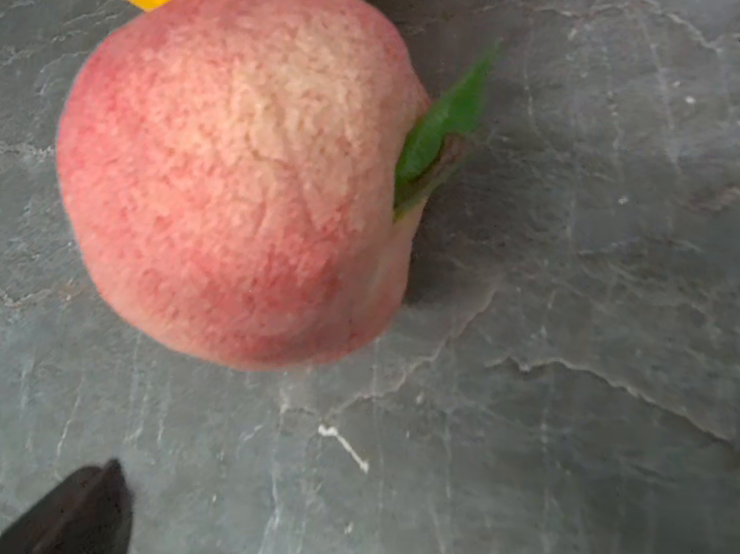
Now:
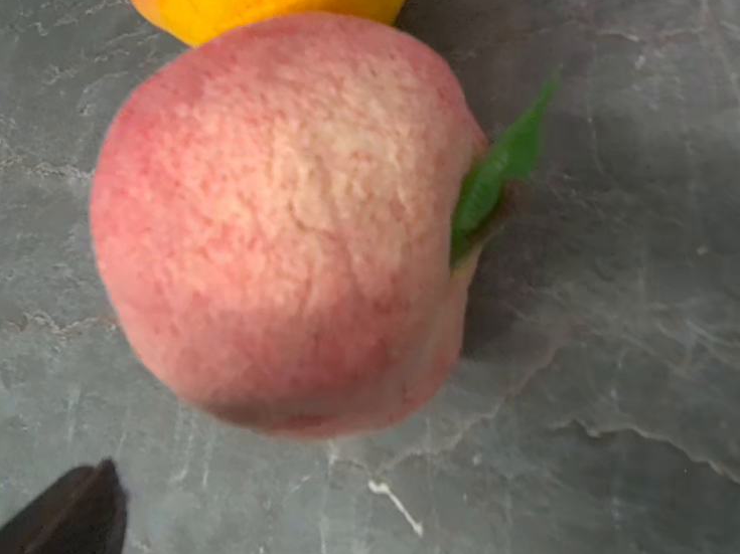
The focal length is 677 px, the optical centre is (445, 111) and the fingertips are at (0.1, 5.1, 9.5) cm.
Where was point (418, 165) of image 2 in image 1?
[364, 106]
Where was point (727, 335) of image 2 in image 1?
[643, 273]
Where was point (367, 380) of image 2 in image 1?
[316, 301]
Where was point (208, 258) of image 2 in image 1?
[171, 185]
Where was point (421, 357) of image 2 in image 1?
[367, 288]
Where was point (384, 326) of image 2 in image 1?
[331, 250]
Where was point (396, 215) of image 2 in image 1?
[343, 150]
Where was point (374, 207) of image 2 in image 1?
[323, 142]
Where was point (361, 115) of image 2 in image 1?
[313, 60]
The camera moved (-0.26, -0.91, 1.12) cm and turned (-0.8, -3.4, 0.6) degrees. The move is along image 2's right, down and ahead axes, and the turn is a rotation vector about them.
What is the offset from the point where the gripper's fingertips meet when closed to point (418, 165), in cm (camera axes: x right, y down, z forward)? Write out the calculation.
In image 1: (364, 106)
Lens distortion: small
With the camera's turn undone = (364, 106) rotated by (0.8, 3.4, -0.6) degrees = (404, 97)
Disparity in y = 97 − 165 = -68 px
Pixels from centre = 97 − 111 = -14 px
Depth = (focal length × move down − pixels from centre × move ahead) ÷ disparity = (677 × (-0.91) − (-14) × 1.12) ÷ (-68) = (-616.07 − (-15.68)) ÷ (-68) = -600.39 ÷ (-68) = 8.8 cm
Right of the camera = (x − centre x) × depth ÷ focal length = (418 − 445) × 8.8 ÷ 677 = -0.4 cm
Down from the camera = (y − centre y) × depth ÷ focal length = (165 − 111) × 8.8 ÷ 677 = 0.7 cm
Offset = (right, down, depth) − fingertips = (-0.4, 0.7, 8.8) − (0.1, 5.1, 9.5) = (-0.5, -4.4, -0.7) cm
Is that point where the fingertips would close? no
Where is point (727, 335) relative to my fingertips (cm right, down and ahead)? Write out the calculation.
In image 1: (643, 273)
Lens distortion: small
With the camera's turn undone = (643, 273) rotated by (0.8, 3.4, -0.6) degrees = (688, 264)
Disparity in y = 264 − 335 = -71 px
Pixels from centre = 264 − 111 = 153 px
Depth = (focal length × move down − pixels from centre × move ahead) ÷ disparity = (677 × (-0.91) − 153 × 1.12) ÷ (-71) = (-616.07 − 171.36) ÷ (-71) = -787.43 ÷ (-71) = 11.1 cm
Right of the camera ≈ 4.6 cm
Down from the camera ≈ 3.4 cm
Offset = (right, down, depth) − fingertips = (4.6, 3.4, 11.1) − (0.1, 5.1, 9.5) = (4.5, -1.7, 1.6) cm
Is that point where the fingertips would close? no
